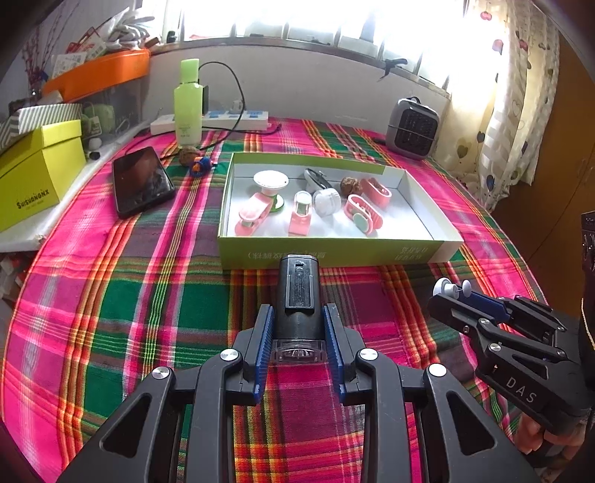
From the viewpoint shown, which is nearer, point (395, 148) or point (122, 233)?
point (122, 233)

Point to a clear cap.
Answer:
[327,200]

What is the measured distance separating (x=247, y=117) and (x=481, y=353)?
48.8cm

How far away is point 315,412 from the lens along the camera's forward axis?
0.376ft

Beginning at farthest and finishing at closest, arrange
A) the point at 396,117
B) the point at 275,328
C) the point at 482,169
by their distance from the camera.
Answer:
the point at 482,169, the point at 396,117, the point at 275,328

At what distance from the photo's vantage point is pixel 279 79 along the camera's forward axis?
48.3 centimetres

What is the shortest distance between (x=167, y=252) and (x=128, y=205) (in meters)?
0.09

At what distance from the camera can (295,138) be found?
394 millimetres

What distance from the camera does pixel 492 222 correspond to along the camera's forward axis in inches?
13.11

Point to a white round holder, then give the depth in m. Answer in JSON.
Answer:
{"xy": [271, 180], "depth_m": 0.212}

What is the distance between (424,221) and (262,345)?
0.858ft

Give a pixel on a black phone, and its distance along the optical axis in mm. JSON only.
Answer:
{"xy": [141, 180], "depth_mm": 227}

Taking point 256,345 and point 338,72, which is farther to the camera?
point 338,72

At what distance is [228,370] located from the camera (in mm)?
70

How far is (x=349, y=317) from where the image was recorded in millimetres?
165

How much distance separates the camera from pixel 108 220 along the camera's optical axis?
0.628 ft

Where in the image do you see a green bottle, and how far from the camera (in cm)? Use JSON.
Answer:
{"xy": [188, 106], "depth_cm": 27.1}

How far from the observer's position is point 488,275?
223 millimetres

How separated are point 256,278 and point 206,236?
0.208ft

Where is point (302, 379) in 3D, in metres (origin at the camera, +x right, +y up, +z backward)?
(0.003, -0.080, -0.129)

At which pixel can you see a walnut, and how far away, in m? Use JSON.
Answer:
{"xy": [350, 185], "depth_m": 0.253}

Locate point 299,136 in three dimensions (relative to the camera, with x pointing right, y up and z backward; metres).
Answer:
(0.005, 0.227, -0.408)
